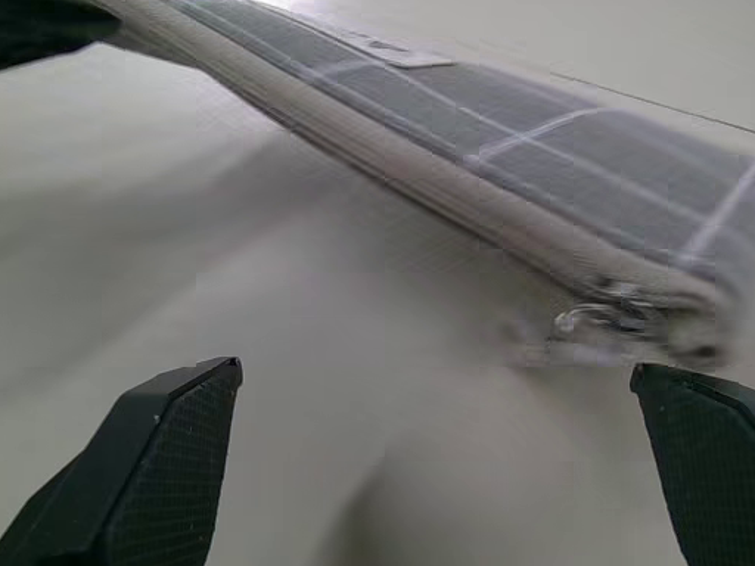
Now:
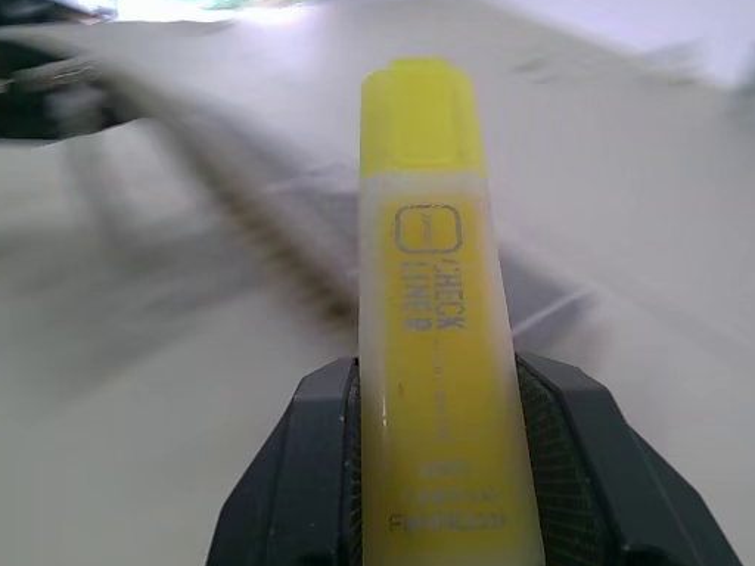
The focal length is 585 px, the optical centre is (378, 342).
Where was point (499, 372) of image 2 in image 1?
moved
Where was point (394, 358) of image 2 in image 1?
moved
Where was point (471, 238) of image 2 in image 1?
moved
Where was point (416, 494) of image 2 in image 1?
moved
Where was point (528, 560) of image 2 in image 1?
moved
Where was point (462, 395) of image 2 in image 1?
moved
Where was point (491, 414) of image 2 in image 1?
moved
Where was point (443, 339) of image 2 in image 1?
moved
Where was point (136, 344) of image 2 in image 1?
[240, 218]
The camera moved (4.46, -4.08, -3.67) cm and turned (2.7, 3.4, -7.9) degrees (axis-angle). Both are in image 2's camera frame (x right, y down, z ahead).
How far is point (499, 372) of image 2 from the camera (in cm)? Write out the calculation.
Match in image 1: it moved, so can't triangulate
Depth by eye ≈ 8.6 cm
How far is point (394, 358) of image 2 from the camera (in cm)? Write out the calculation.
Match in image 1: it moved, so can't triangulate
Depth by eye ≈ 8.6 cm
